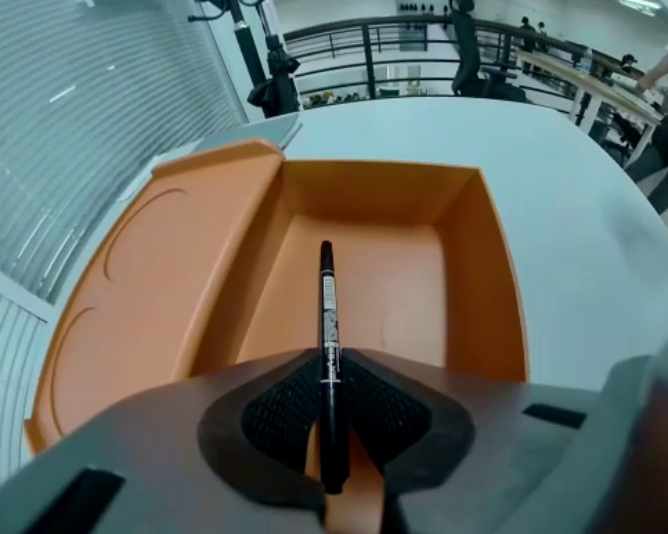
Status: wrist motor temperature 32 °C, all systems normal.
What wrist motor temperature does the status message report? 32 °C
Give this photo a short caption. Gripper holding pen above open box
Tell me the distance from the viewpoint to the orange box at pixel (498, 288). 8.2 cm.
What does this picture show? A gripper holds a black marker pen over an open orange box on a white table, with railings and office furniture in the background.
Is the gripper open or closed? Closed on a pen
